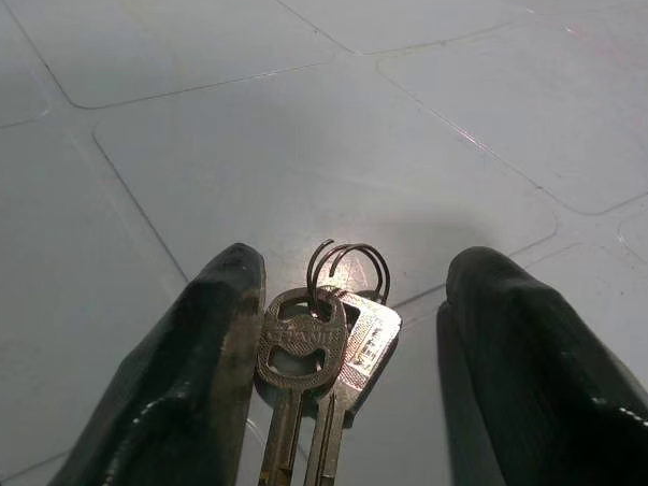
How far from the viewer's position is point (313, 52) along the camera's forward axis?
0.17m

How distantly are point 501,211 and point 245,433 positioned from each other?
0.09 metres

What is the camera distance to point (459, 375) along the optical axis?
0.09 m

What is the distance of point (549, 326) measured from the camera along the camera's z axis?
67mm

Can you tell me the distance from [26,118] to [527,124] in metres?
0.17

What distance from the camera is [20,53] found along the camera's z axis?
150 millimetres

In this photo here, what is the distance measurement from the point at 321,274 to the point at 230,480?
0.05 metres

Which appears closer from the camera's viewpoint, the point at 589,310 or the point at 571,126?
the point at 589,310

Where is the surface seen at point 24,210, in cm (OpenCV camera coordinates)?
(-7.5, -0.8, 10.8)

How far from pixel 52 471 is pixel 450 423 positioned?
0.238 feet

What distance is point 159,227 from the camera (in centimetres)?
10.9

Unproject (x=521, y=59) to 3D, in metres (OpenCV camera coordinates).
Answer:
(0.084, -0.078, 0.186)

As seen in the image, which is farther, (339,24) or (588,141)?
(339,24)

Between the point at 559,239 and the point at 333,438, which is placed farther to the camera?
the point at 559,239

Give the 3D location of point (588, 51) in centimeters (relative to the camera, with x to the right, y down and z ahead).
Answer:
(12.0, -8.7, 19.7)

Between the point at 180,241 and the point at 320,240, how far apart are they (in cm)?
3.6

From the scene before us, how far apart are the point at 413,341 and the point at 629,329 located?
0.05m

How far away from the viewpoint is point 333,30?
0.18 m

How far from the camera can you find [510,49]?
0.19 metres

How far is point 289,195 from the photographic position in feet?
0.40

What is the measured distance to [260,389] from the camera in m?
0.09

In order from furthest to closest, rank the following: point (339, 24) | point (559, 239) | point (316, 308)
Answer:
point (339, 24), point (559, 239), point (316, 308)

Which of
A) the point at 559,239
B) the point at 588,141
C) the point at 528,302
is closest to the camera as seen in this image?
the point at 528,302
